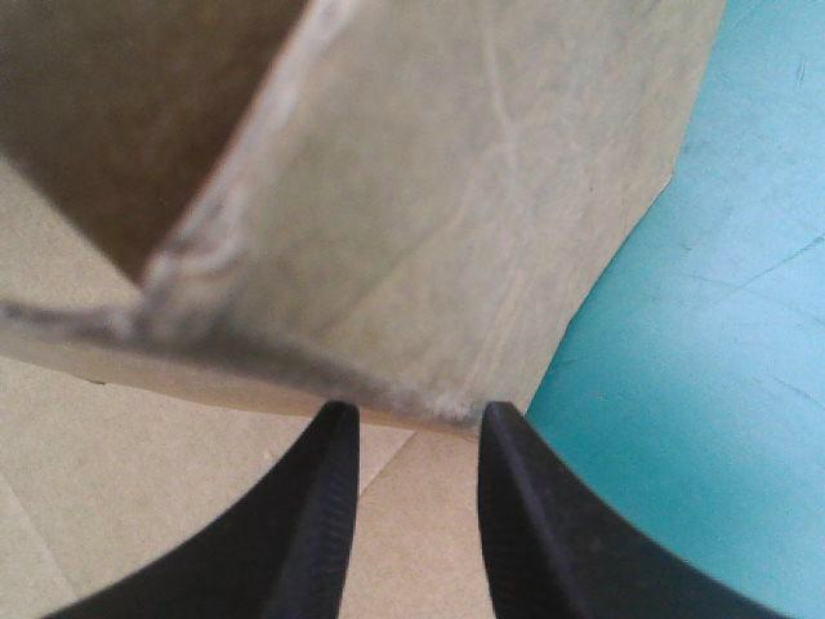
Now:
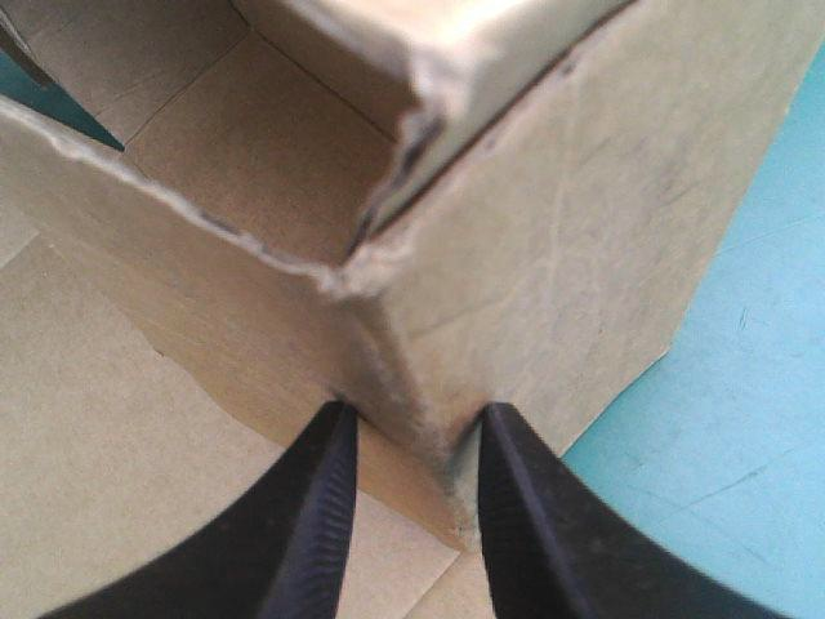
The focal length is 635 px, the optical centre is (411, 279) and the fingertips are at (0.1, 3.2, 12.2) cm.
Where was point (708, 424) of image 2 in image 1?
[765, 195]
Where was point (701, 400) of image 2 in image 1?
[754, 170]
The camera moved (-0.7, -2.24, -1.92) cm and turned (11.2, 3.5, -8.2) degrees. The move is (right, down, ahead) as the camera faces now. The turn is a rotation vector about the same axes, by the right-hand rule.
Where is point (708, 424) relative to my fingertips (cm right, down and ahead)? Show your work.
Match in image 1: (765, 195)
Lens distortion: small
Without the rotation = (765, 195) rotated by (-11.2, -3.5, 8.2) degrees = (715, 367)
Parallax in y = 367 - 424 = -57 px
Pixels from centre = 367 - 279 = 88 px
Depth = (focal length * move down - pixels from centre * move ahead) / parallax = (635 * (-2.24) - 88 * (-1.92)) / (-57) = (-1422.4 - (-168.96)) / (-57) = -1253.44 / (-57) = 22.0 cm
Right of the camera = (x - centre x) * depth / focal length = (708 - 411) * 22.0 / 635 = 10.3 cm
Down from the camera = (y - centre y) * depth / focal length = (424 - 279) * 22.0 / 635 = 5.0 cm
From the fingertips = (right, down, depth) - fingertips = (10.3, 5.0, 22.0) - (0.1, 3.2, 12.2) = (10.2, 1.8, 9.8) cm
Would the fingertips close on that exact spot? no
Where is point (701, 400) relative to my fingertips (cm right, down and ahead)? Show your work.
Match in image 1: (754, 170)
Lens distortion: small
Without the rotation = (754, 170) rotated by (-11.2, -3.5, 8.2) degrees = (706, 341)
Parallax in y = 341 - 400 = -59 px
Pixels from centre = 341 - 279 = 62 px
Depth = (focal length * move down - pixels from centre * move ahead) / parallax = (635 * (-2.24) - 62 * (-1.92)) / (-59) = (-1422.4 - (-119.04)) / (-59) = -1303.36 / (-59) = 22.1 cm
Right of the camera = (x - centre x) * depth / focal length = (701 - 411) * 22.1 / 635 = 10.1 cm
Down from the camera = (y - centre y) * depth / focal length = (400 - 279) * 22.1 / 635 = 4.2 cm
From the fingertips = (right, down, depth) - fingertips = (10.1, 4.2, 22.1) - (0.1, 3.2, 12.2) = (10.0, 1.0, 9.9) cm
Would the fingertips close on that exact spot? no
